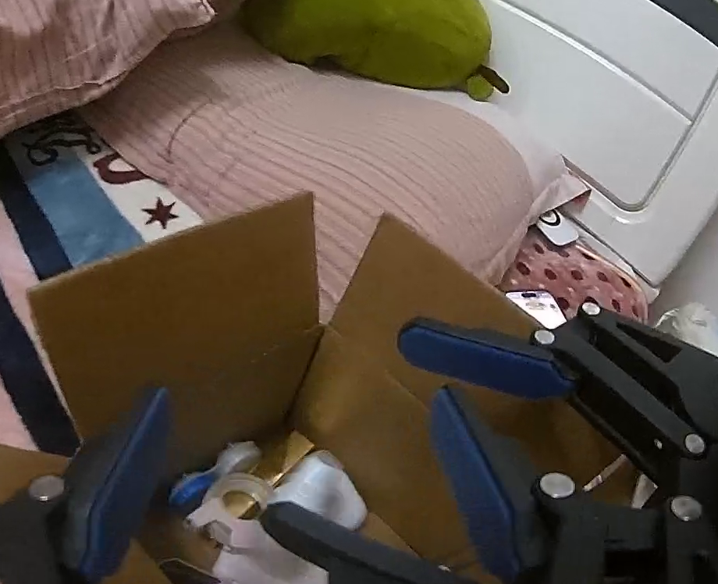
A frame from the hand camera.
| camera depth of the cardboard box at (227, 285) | 18.4 centimeters |
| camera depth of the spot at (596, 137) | 56.4 centimeters |
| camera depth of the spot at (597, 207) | 59.1 centimeters |
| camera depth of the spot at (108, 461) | 8.5 centimeters |
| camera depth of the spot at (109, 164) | 43.4 centimeters |
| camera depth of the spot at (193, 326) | 17.7 centimeters |
